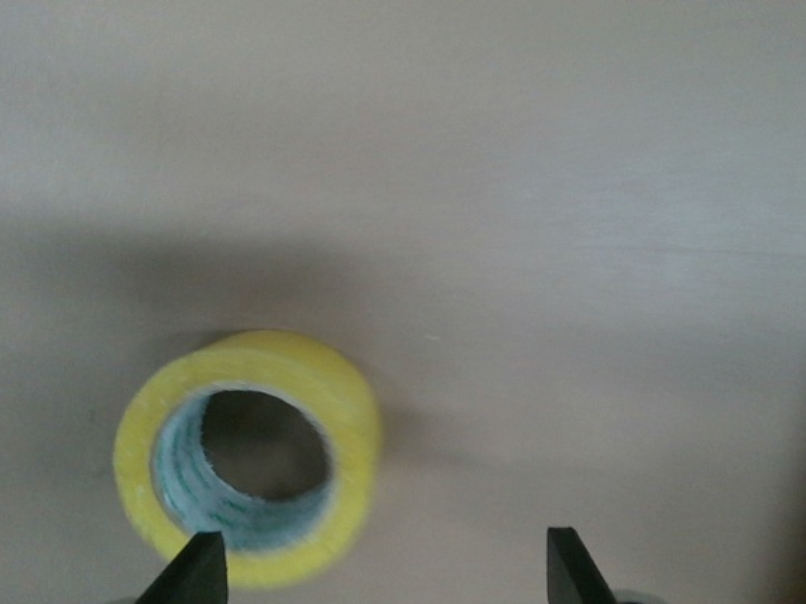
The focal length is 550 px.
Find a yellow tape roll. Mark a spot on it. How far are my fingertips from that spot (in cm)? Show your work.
Where the fingertips would meet: at (386, 539), depth ≈ 16.4 cm
Yellow tape roll: at (283, 542), depth ≈ 23.7 cm
Forward = object depth - fingertip depth = 23.7 - 16.4 = 7.3 cm
Right of the fingertips ≈ -5.0 cm
Down from the fingertips ≈ 2.8 cm
Total distance = √(forward² + right² + down²) = √(7.3² + (-5.0)² + 2.8²) = 9.3 cm
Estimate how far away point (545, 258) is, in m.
0.258
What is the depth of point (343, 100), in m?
0.246
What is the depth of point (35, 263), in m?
0.260
